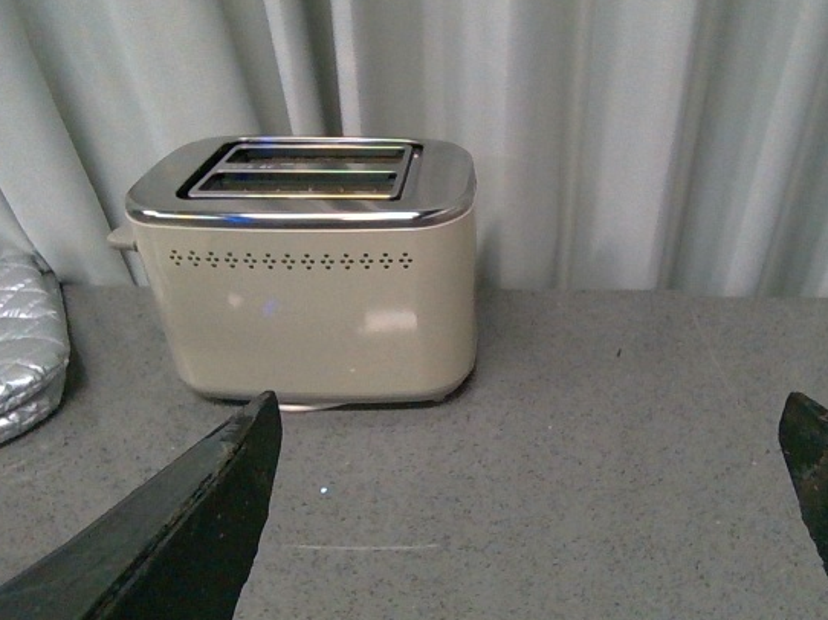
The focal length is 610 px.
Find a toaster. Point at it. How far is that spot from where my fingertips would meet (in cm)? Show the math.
Where the fingertips would meet: pixel (516, 408), depth: about 10.0 cm
Toaster: pixel (321, 286), depth: about 42.9 cm
Forward = object depth - fingertip depth = 42.9 - 10.0 = 32.9 cm
Right of the fingertips: about -11.1 cm
Down from the fingertips: about -1.2 cm
Straight-line distance = sqrt(forward^2 + right^2 + down^2) = sqrt(32.9^2 + (-11.1)^2 + (-1.2)^2) = 34.7 cm
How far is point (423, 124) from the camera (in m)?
0.626
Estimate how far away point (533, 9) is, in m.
0.529
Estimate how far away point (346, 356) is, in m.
0.465
